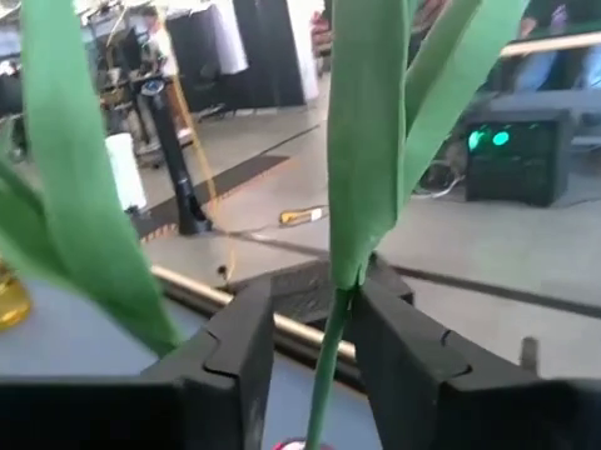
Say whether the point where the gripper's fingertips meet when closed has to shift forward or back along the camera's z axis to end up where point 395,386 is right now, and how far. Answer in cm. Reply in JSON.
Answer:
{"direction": "back", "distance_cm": 3.4}

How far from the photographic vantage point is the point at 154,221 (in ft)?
10.561

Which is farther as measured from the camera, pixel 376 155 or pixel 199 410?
pixel 376 155

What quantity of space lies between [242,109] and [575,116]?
14.335 ft

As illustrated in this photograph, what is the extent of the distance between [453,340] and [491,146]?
8.847 feet

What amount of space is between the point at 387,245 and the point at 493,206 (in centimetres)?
74.7

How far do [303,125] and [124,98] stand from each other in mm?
2206

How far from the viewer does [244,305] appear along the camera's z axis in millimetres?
85

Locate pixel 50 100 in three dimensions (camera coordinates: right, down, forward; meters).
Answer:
(-0.058, -0.029, 0.090)

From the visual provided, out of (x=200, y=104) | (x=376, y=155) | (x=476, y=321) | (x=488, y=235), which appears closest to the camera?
(x=376, y=155)

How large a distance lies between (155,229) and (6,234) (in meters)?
3.145

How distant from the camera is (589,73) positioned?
95.45 inches

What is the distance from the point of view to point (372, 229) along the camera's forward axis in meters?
0.096

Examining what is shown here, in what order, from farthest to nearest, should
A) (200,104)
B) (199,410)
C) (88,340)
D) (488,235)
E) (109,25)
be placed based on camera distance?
(200,104)
(109,25)
(488,235)
(88,340)
(199,410)

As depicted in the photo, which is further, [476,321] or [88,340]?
[476,321]

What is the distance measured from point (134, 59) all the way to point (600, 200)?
4400 millimetres

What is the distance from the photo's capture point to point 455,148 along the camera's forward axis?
2.943m

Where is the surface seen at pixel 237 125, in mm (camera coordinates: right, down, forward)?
(-924, -1444, 5860)

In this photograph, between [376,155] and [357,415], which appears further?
[357,415]

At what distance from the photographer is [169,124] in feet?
8.681

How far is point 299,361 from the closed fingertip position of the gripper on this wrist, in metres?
0.300

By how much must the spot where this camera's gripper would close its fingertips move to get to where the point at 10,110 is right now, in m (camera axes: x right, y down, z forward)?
(-0.330, -0.148, 0.324)

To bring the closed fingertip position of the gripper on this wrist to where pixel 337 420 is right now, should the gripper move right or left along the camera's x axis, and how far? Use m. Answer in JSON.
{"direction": "right", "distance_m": 0.025}

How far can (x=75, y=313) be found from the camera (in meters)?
0.531

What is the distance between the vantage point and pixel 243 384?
0.063 metres

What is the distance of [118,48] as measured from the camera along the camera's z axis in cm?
432.8

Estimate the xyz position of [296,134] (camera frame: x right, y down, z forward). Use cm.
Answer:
(-6.0, -111.3, 500.1)
